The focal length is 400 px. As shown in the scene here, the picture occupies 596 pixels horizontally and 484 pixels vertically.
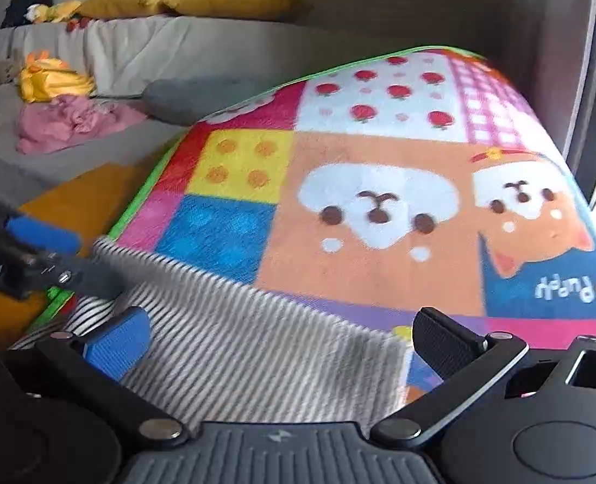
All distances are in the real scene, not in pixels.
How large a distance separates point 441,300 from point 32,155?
2.852 ft

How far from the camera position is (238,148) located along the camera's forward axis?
443 millimetres

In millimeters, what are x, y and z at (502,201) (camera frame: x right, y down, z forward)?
(203, -38, 368)

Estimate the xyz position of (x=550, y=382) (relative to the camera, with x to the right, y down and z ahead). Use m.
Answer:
(0.051, 0.029, 0.068)

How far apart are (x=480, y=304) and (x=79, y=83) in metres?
1.417

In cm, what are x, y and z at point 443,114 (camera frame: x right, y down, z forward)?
(17.0, -14.5, 43.6)

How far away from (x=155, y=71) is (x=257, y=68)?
0.375 meters

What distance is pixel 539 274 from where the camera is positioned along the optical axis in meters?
0.325

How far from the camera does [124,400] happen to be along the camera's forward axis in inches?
2.57

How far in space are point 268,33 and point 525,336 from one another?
1.060m

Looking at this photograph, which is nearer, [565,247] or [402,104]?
[565,247]

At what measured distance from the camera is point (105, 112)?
898 mm

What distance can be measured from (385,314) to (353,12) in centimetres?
114.5

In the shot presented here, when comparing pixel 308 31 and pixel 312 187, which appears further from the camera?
pixel 308 31

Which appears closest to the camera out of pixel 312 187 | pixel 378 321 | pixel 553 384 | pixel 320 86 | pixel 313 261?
pixel 553 384

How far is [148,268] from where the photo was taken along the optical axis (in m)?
0.208

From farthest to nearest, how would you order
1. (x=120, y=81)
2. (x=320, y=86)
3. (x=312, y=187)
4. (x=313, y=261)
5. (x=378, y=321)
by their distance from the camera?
1. (x=120, y=81)
2. (x=320, y=86)
3. (x=312, y=187)
4. (x=313, y=261)
5. (x=378, y=321)

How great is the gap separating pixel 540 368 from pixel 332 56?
1108 mm

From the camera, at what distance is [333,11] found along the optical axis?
1.163 meters

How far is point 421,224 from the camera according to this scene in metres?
0.373

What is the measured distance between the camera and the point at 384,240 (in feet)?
1.206

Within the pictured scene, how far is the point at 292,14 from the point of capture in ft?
3.543

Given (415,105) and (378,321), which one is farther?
(415,105)
